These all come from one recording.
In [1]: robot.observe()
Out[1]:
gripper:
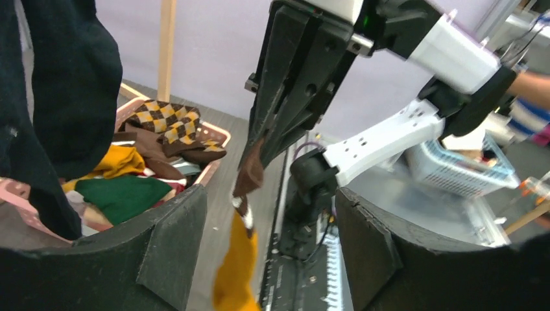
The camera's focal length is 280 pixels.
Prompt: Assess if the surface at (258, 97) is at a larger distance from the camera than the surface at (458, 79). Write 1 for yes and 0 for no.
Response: 0

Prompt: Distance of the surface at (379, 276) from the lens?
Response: 8.5 centimetres.

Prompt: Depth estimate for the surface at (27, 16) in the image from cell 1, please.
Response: 20.3 centimetres.

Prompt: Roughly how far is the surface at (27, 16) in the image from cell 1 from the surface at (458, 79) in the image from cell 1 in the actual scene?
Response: 47.8 centimetres.

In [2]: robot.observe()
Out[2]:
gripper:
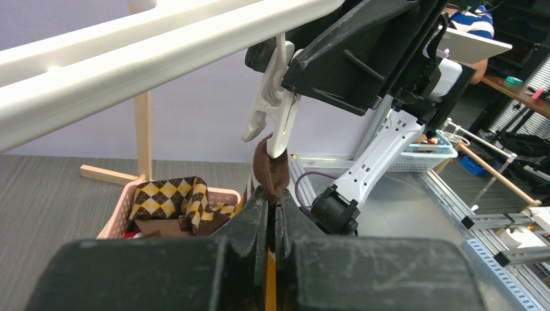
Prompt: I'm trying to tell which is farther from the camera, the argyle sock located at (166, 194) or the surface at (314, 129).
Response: The surface at (314, 129).

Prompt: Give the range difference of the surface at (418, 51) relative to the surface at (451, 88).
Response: -19.3 centimetres.

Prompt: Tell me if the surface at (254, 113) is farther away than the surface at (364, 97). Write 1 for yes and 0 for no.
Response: 0

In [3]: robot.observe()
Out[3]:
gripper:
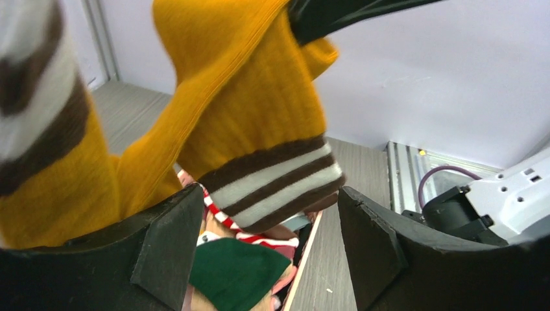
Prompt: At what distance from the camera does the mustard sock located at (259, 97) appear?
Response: 10.8 centimetres.

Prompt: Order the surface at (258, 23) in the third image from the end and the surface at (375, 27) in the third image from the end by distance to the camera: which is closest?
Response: The surface at (375, 27) in the third image from the end.

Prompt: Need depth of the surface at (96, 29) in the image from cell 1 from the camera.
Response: 27.4 centimetres.

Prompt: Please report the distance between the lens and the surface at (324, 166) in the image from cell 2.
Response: 84.4 centimetres.

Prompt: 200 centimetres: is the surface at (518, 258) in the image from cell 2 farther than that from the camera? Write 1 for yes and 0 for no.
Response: 0

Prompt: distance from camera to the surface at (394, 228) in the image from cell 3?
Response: 8.6 centimetres.

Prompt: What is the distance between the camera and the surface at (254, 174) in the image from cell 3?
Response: 13.2 centimetres.

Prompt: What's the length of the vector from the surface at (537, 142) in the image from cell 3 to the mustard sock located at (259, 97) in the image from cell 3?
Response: 73.1 centimetres.

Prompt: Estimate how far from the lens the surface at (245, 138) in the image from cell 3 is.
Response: 12.1 centimetres.

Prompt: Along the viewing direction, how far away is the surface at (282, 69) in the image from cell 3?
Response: 10.1 centimetres.

